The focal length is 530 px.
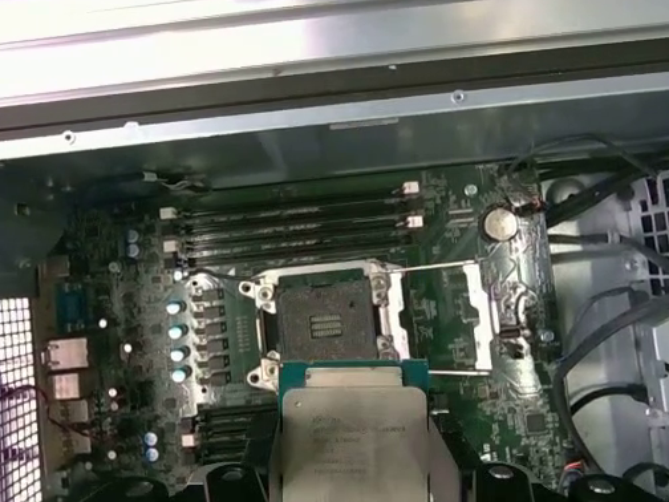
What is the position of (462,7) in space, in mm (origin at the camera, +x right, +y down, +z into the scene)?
(88, -168, 358)

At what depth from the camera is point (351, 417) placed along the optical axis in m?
0.156

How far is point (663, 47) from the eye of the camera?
0.601 feet

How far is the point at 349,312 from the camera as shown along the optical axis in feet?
1.062

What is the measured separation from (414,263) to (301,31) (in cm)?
17.8

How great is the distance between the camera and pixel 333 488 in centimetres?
15.6

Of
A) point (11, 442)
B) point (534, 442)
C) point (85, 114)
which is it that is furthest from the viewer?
point (534, 442)

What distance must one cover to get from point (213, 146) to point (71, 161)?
6.7 centimetres

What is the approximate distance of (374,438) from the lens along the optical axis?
0.156m

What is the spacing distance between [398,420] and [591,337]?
171 millimetres

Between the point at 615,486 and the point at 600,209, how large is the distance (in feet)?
0.916

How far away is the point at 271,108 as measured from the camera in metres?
0.183

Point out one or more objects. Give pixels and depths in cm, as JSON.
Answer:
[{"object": "cpu cover", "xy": [449, 312], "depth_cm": 32.8}]

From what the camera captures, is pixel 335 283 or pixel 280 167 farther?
pixel 335 283

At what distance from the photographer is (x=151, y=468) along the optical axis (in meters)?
0.323

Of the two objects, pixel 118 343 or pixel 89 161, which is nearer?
pixel 89 161

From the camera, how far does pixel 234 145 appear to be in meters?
0.248

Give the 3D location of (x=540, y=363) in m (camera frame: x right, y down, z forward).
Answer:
(0.126, 0.069, 0.327)
